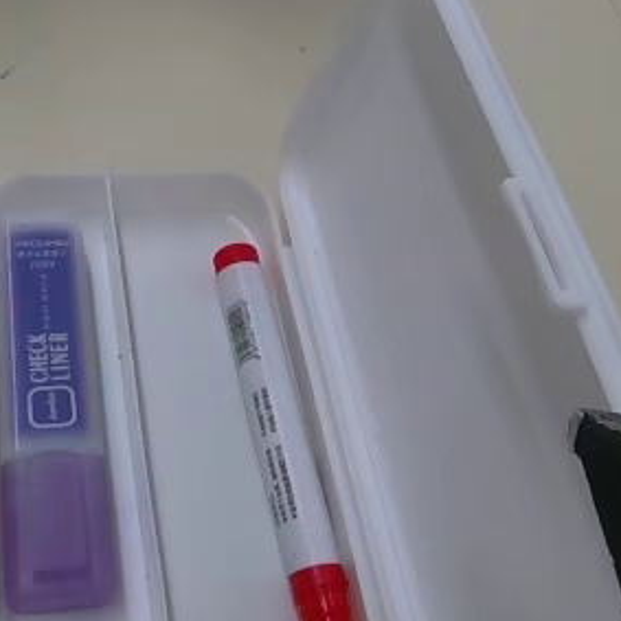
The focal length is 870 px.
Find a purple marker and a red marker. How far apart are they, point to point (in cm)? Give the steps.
Purple marker: pixel (55, 475), depth ≈ 20.4 cm
Red marker: pixel (260, 349), depth ≈ 24.8 cm
Offset in the image plane ≈ 6.0 cm
Depth offset = 24.8 − 20.4 = 4.4 cm
Total distance = √(offset in the image plane² + depth offset²) = √(6.0² + 4.4²) = 7.4 cm
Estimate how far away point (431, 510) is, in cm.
20.2
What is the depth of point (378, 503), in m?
0.222
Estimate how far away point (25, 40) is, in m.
0.314
